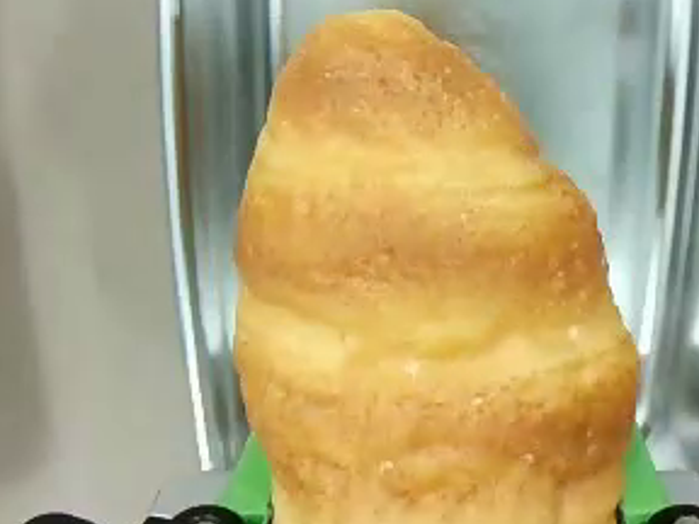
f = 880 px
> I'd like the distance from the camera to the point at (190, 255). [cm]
17.7cm
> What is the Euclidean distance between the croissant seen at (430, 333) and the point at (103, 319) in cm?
17.2cm
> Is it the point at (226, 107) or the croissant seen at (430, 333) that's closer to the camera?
The croissant seen at (430, 333)
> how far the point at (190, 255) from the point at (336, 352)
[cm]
8.5cm
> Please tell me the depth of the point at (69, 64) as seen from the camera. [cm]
21.9cm
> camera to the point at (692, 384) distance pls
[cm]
21.0cm
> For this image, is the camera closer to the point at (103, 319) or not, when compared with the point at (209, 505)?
Nope
